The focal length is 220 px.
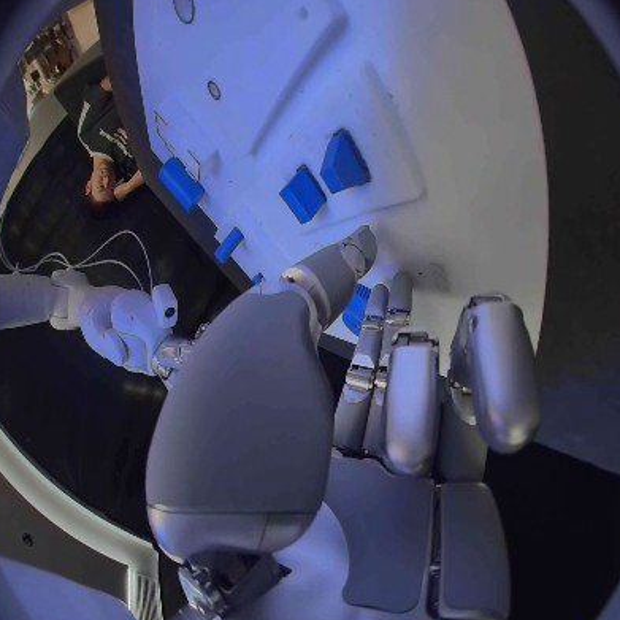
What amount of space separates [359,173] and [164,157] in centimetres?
33.6

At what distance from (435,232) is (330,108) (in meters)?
0.075

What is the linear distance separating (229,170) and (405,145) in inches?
6.77

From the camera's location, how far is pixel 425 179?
87 mm

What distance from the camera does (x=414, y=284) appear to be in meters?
0.142

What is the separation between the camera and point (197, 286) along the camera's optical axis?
116.7 cm

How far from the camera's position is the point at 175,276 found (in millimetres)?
1090

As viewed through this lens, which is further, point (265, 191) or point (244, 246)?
point (244, 246)

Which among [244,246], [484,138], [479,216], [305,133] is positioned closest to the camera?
[484,138]

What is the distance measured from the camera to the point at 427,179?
3.43 inches

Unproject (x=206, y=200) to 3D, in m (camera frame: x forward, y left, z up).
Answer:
(0.283, 0.152, 0.131)

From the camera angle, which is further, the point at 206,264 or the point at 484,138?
the point at 206,264

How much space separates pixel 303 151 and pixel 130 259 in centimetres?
125.4

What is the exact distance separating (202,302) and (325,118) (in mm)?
1284

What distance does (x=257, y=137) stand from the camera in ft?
0.411

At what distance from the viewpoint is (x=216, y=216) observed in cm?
30.6

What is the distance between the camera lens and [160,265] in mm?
1037

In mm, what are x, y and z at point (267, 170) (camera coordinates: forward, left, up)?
(154, 34, 88)

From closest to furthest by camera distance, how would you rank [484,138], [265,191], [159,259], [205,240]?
[484,138] → [265,191] → [205,240] → [159,259]

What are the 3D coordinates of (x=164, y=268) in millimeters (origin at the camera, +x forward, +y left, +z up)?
(1050, 827, 200)

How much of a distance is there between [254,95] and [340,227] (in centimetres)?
9.2

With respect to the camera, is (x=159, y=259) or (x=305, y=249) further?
(x=159, y=259)

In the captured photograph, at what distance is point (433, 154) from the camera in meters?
0.077
